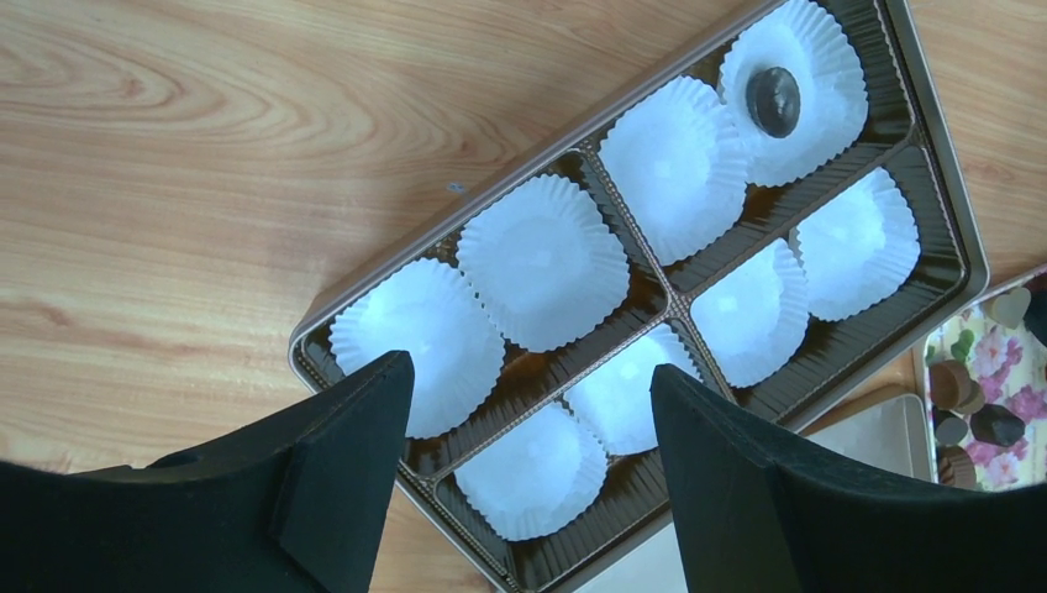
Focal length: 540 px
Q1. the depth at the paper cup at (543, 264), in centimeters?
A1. The paper cup at (543, 264) lies at roughly 29.2 cm from the camera.

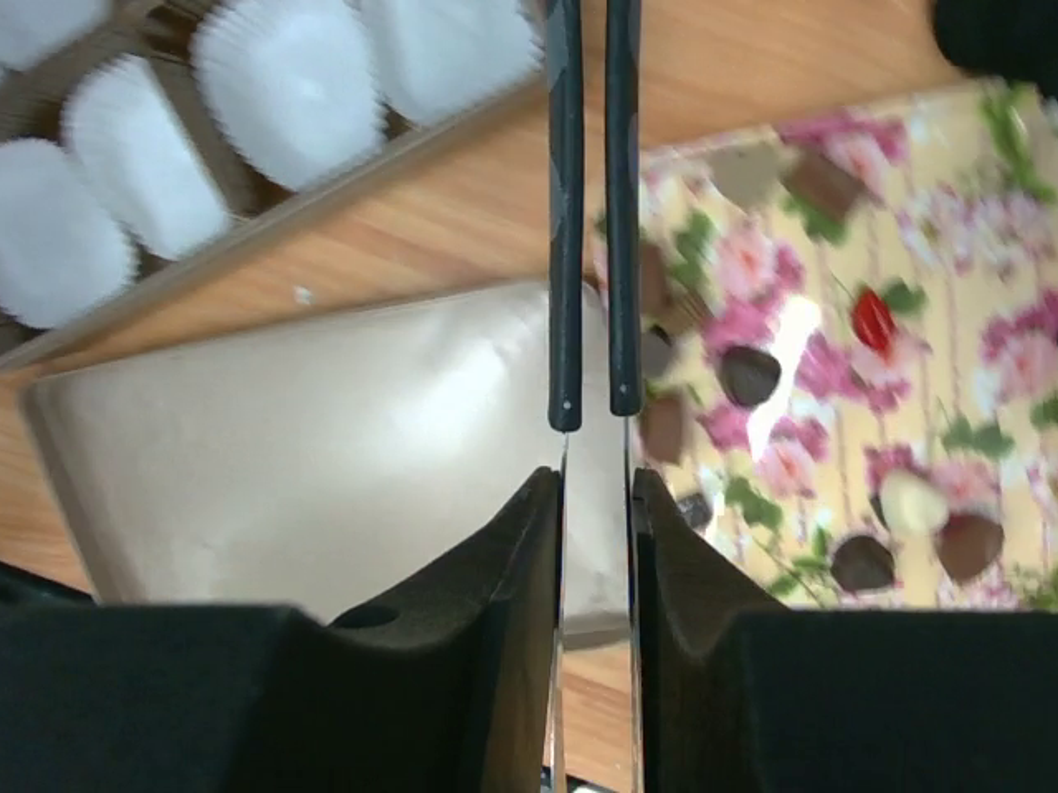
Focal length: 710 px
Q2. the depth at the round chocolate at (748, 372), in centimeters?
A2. The round chocolate at (748, 372) lies at roughly 34.3 cm from the camera.

